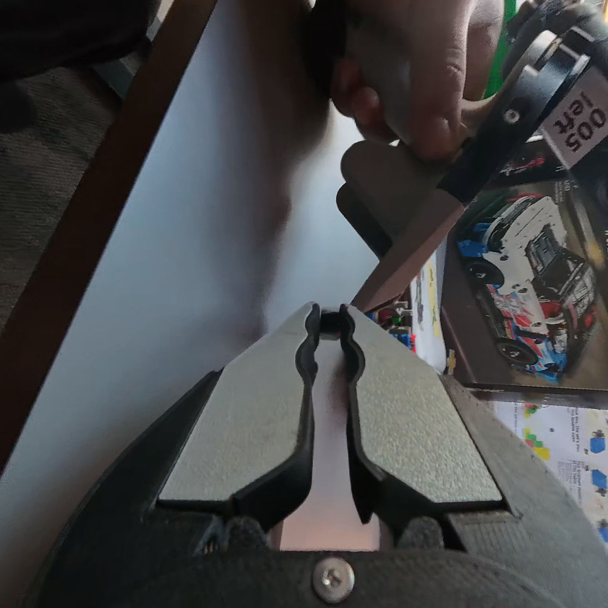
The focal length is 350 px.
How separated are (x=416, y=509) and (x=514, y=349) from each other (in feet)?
1.612

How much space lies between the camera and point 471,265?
0.571 metres

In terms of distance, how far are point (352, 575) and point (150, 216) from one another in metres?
0.105

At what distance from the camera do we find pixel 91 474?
89 millimetres

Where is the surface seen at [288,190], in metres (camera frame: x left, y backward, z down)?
(0.006, -0.177, -0.054)

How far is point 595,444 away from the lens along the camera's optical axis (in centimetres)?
49.8

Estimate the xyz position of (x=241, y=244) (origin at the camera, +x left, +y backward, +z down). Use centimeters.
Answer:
(2.4, -14.5, -2.3)

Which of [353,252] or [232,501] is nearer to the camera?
[232,501]

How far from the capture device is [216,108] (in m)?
0.138

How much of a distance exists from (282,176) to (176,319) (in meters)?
0.093

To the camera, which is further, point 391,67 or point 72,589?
point 391,67

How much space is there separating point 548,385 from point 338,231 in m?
0.384

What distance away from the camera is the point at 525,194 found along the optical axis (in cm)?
59.8

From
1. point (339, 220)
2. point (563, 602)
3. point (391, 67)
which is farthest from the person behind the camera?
point (339, 220)

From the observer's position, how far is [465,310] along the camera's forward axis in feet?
1.739

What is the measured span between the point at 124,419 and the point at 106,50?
0.337 metres

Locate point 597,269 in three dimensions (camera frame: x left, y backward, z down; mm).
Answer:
(-420, -472, -48)

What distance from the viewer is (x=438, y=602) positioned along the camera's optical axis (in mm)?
42

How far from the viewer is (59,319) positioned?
0.297ft

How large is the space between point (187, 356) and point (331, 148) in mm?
162

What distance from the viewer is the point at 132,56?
2.827 ft

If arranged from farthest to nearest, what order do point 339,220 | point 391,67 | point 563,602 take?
point 339,220 > point 391,67 > point 563,602
